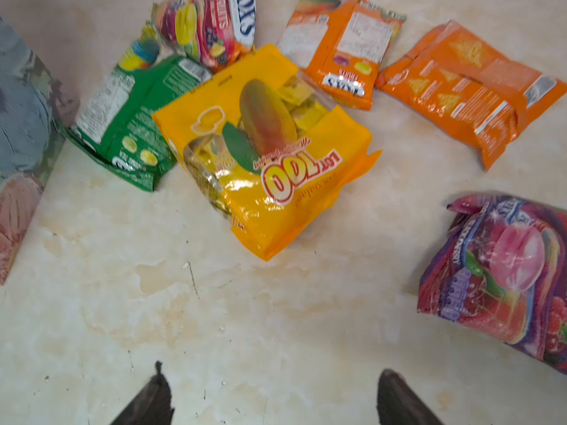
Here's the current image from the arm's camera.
Question: Suppose the teal packet at pixel (x=115, y=131) is rotated so it points at the orange crisp packet at pixel (x=339, y=34). Does it then point left or right in the camera's view?
Answer: right

Question: If the picture were gradually cropped from its left side, which of the orange crisp packet at pixel (x=339, y=34) or the teal packet at pixel (x=115, y=131) would survive longer?
Answer: the orange crisp packet

Question: If you spun the picture half a turn, which of the orange crisp packet at pixel (x=339, y=34) or the teal packet at pixel (x=115, y=131) would sit lower in the frame?
Answer: the orange crisp packet

